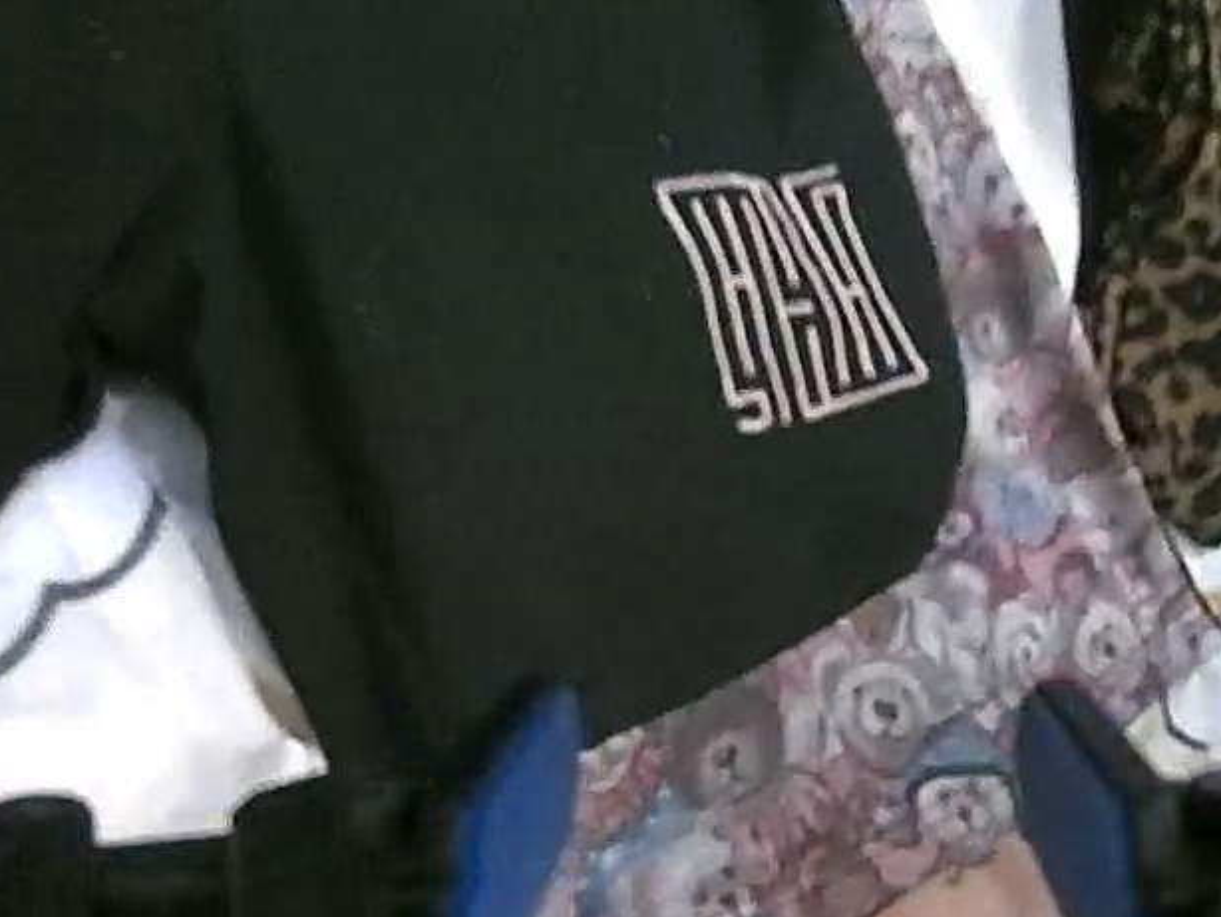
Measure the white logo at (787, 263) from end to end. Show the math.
Physical size ≈ 7.8 cm
Edges: (758, 176), (838, 416)
Size in the image = √((838 − 758)² + (416 − 176)²) = 253 px
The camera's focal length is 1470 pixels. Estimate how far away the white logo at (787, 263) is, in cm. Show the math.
Depth = focal length × physical size ÷ size in the image = 1470 × 7.8 ÷ 253 = 45.3 cm
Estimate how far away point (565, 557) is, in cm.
34.8
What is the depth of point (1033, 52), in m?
0.586
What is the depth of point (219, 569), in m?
0.289
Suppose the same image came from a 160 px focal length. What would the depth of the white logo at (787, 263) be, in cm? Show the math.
Depth = focal length × physical size ÷ size in the image = 160 × 7.8 ÷ 253 = 4.9 cm
